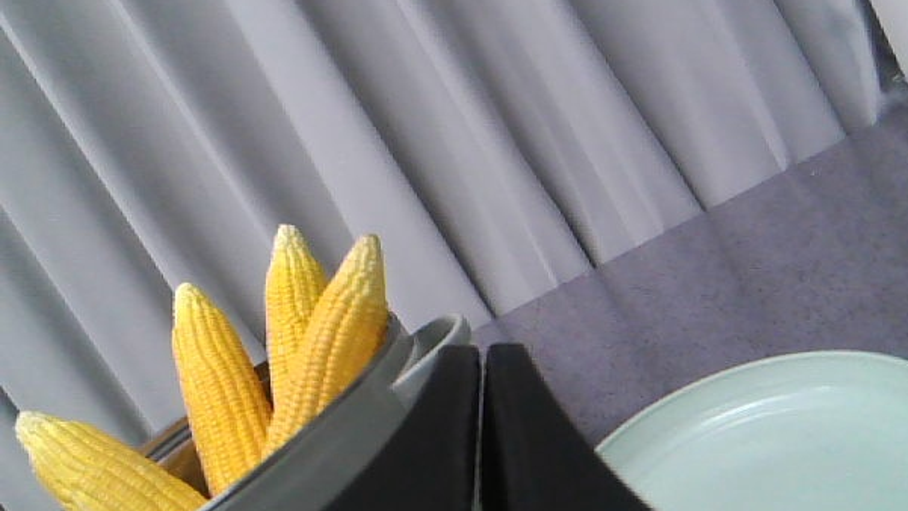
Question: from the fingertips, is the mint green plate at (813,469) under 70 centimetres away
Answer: yes

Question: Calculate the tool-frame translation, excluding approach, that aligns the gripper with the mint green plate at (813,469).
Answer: 14.4 centimetres to the right, 15.0 centimetres down

